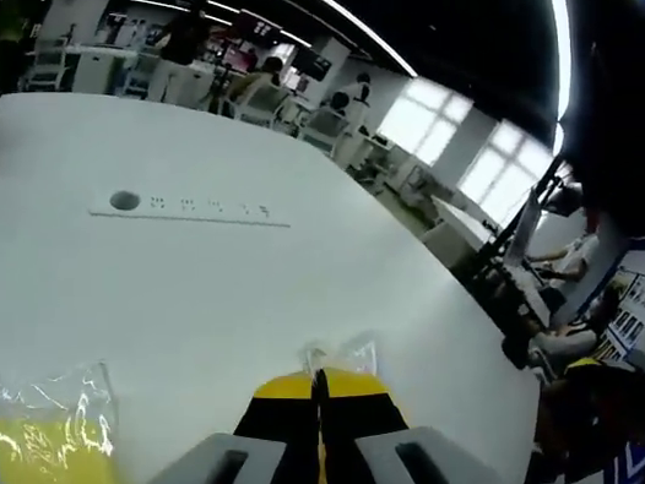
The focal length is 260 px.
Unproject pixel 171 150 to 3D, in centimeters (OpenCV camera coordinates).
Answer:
(-28.4, -17.5, 40.7)

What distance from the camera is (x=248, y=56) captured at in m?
2.648

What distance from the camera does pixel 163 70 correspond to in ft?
5.506

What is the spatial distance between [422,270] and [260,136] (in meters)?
0.616

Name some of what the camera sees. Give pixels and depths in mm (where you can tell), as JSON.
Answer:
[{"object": "table", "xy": [166, 298], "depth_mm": 194}, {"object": "clear bag", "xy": [47, 467]}]

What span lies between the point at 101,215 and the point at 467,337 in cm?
59.4

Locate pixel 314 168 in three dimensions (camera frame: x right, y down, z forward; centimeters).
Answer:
(-2.3, -21.8, 74.9)

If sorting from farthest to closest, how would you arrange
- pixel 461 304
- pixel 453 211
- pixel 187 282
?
1. pixel 453 211
2. pixel 461 304
3. pixel 187 282

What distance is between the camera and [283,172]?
1.919 feet

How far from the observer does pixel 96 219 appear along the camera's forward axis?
202 mm

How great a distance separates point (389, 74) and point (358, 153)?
255.2 cm

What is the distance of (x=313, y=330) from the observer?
0.256m

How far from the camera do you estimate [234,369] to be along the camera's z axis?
179 mm

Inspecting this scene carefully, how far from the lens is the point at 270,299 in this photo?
0.261m

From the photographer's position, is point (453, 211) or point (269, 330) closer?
point (269, 330)

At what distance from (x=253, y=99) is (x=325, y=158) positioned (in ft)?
5.547

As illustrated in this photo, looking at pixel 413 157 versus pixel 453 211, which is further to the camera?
pixel 413 157

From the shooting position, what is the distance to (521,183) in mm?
3457
